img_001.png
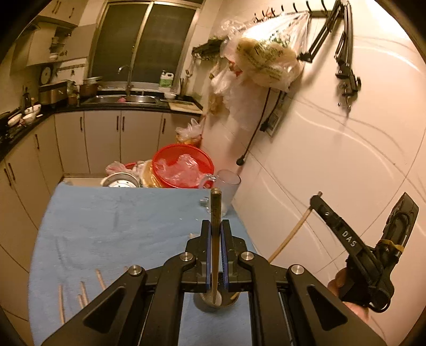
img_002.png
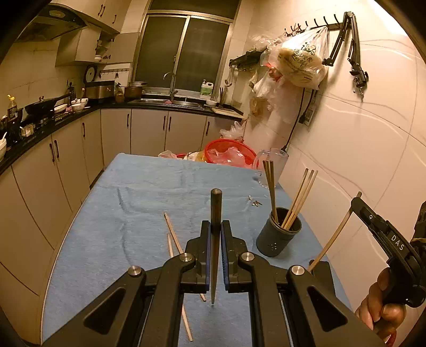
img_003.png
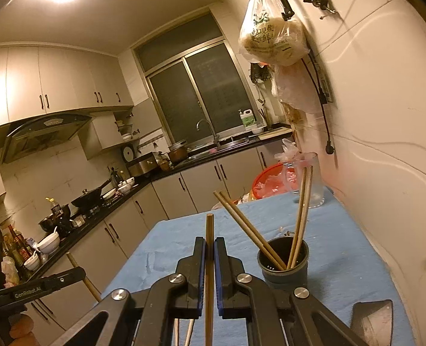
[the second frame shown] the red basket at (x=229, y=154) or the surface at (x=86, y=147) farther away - the surface at (x=86, y=147)
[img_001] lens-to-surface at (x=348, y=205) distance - 0.31 m
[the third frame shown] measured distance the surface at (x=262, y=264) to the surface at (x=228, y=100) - 2.09 m
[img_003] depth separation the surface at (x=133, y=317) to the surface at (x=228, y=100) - 2.03 m
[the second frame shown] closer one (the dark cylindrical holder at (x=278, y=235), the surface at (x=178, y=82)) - the dark cylindrical holder at (x=278, y=235)
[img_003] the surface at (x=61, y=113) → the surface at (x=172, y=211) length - 1.48 m
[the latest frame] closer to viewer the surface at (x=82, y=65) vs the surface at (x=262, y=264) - the surface at (x=262, y=264)
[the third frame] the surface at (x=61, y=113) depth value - 1.09 m
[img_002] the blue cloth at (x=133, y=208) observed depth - 0.39 m
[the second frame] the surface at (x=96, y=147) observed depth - 1.32 m
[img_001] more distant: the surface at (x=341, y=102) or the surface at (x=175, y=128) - the surface at (x=175, y=128)
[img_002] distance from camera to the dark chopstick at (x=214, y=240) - 0.12 m
